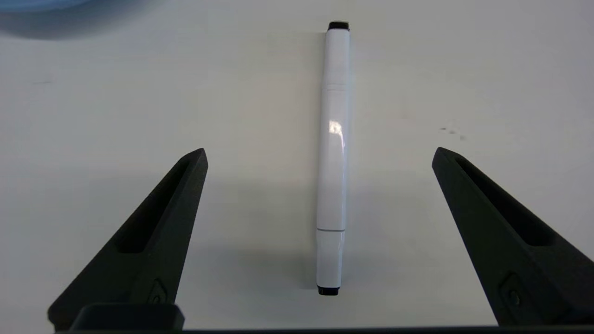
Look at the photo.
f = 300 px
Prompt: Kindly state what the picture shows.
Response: The picture shows a white marker with black ends lying on a pale surface between the two dark fingers of a gripper, with part of a blue object in the upper left corner.

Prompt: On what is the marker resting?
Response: The marker is resting on a plain, pale surface.

Prompt: how far away is point (146, 68) from the camera in this shot
Use millimeters.
Response: 187 mm.

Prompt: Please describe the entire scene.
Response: A slim white marker with black ends lies on a pale, smooth surface, between two dark gripper fingers that enter from the lower left and lower right. Part of a blue, curved object is visible in the upper left corner. A few small dark marks appear on the surface to the right of the marker.

Prompt: Say the depth of point (361, 161). Use millimeters.
Response: 183 mm.

Prompt: Quick one: depth of the slim white-barrelled black marker at (333, 157) in millimeters?
Response: 176 mm.

